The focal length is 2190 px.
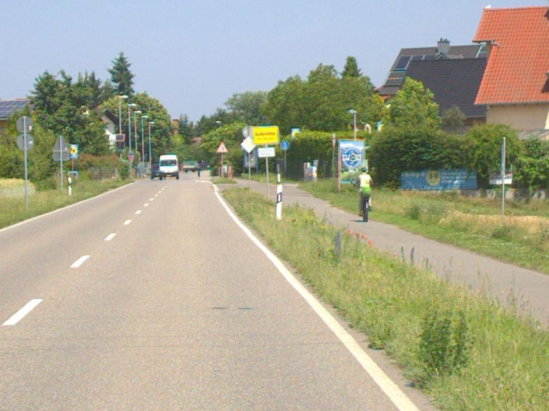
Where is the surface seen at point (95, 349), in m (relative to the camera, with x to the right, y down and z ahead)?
(-1.47, 1.18, 17.98)

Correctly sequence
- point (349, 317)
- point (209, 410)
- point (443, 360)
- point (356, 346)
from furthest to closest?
point (349, 317)
point (356, 346)
point (443, 360)
point (209, 410)

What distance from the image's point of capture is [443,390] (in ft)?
47.7

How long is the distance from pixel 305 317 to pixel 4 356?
5075mm

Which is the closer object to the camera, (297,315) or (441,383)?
(441,383)

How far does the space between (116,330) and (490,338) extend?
380 centimetres

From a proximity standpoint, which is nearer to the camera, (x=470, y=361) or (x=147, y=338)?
(x=470, y=361)

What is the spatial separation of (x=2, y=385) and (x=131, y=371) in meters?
1.30

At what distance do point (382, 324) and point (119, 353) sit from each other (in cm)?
338

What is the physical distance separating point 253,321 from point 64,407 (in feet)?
25.6

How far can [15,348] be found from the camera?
18052mm

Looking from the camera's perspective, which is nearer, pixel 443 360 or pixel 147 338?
pixel 443 360

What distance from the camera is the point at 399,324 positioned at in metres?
18.6

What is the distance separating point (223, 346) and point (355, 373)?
8.44 feet

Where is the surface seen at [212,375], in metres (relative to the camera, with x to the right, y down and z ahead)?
(-0.44, 1.22, 15.74)

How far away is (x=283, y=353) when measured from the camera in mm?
17657

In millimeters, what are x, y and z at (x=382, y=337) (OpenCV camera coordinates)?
(932, 1138, 18996)

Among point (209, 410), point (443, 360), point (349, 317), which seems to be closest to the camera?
point (209, 410)

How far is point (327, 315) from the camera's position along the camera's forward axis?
72.6 feet

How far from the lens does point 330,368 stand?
16.3 metres

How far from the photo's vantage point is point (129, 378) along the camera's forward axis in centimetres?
1548

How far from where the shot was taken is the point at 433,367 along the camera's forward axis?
51.5 feet

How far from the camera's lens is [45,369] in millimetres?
16158
